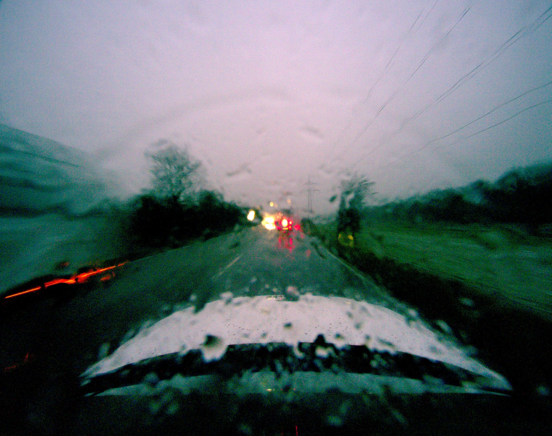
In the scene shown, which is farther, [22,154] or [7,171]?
[22,154]

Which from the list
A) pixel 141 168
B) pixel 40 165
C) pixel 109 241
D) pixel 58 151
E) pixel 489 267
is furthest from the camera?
pixel 489 267

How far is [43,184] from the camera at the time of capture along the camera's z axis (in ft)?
8.92

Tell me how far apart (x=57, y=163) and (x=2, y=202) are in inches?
34.0

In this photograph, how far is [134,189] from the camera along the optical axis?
439cm

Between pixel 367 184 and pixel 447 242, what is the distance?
26.0 meters

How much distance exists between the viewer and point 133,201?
4.34 meters

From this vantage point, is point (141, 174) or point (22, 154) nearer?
point (22, 154)

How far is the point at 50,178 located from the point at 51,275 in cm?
130

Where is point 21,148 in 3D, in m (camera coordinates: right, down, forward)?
(-3.15, -0.82, 2.52)

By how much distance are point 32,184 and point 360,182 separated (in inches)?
792

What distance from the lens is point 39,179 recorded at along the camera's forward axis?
2682mm

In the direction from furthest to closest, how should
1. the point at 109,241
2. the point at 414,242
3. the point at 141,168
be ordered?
the point at 414,242 → the point at 141,168 → the point at 109,241

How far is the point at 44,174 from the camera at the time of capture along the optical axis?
274 cm

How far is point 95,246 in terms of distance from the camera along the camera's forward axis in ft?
11.2

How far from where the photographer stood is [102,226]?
11.7ft

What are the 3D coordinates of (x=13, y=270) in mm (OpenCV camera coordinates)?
(-3049, 607, 2363)

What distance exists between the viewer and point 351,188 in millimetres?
20255

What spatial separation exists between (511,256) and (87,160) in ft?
112

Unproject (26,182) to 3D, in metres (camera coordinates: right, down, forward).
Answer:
(-3.11, -0.41, 2.53)

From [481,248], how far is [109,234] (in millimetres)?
38501

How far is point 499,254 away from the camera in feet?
76.2

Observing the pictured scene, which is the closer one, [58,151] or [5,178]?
[5,178]
